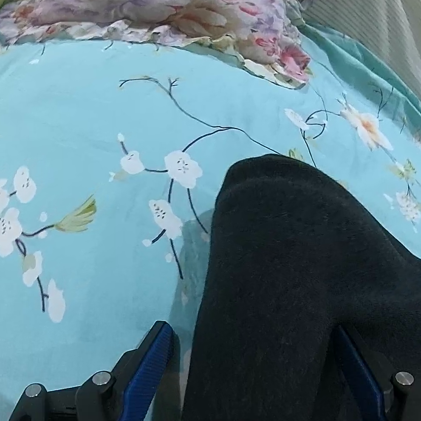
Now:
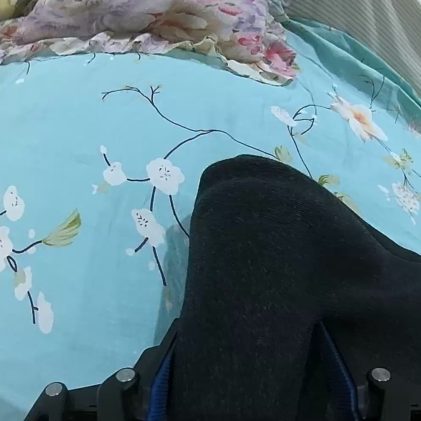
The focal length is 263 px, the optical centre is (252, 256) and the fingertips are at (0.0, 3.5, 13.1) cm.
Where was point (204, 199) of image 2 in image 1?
[229, 194]
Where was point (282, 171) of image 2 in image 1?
[311, 174]
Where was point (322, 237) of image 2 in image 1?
[348, 241]
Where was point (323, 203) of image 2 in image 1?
[348, 207]
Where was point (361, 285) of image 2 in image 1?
[379, 290]
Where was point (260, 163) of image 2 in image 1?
[289, 164]
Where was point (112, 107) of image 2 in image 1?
[130, 95]
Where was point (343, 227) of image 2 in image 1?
[367, 232]
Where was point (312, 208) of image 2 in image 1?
[339, 211]
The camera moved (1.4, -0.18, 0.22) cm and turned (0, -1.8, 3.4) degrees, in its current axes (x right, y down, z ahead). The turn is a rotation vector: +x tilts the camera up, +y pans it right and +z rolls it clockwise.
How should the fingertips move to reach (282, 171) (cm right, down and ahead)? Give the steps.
Match in image 1: (311, 174)
Lens distortion: small
With the camera's turn undone = (311, 174) rotated by (0, 1.8, -3.4) degrees = (315, 170)
Shift in x = 315 - 282 = 33 px
Pixels from centre = 315 - 252 = 63 px
Depth = (focal length × move right - pixels from centre × move ahead) / shift = (263 × 1.4 - 63 × 0.22) / 33 = (368.2 - 13.86) / 33 = 354.34 / 33 = 10.7 cm
Right of the camera ≈ 1.3 cm
Down from the camera ≈ -3.6 cm
Offset = (right, down, depth) - fingertips = (1.3, -3.6, 10.7) - (0.0, 3.5, 13.1) = (1.3, -7.1, -2.4) cm
If I closed now, would that point be between the fingertips? no
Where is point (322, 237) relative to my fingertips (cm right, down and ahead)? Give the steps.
Match in image 1: (348, 241)
Lens distortion: small
With the camera's turn undone = (348, 241) rotated by (0, 1.8, -3.4) degrees = (356, 235)
Shift in x = 356 - 322 = 34 px
Pixels from centre = 356 - 252 = 104 px
Depth = (focal length × move right - pixels from centre × move ahead) / shift = (263 × 1.4 - 104 × 0.22) / 34 = (368.2 - 22.88) / 34 = 345.32 / 34 = 10.2 cm
Right of the camera = (x - centre x) × depth / focal length = (322 - 252) × 10.2 / 263 = 2.7 cm
Down from the camera = (y - centre y) × depth / focal length = (237 - 256) × 10.2 / 263 = -0.7 cm
Offset = (right, down, depth) - fingertips = (2.7, -0.7, 10.2) - (0.0, 3.5, 13.1) = (2.7, -4.2, -2.9) cm
If I closed now, would that point be between the fingertips? no
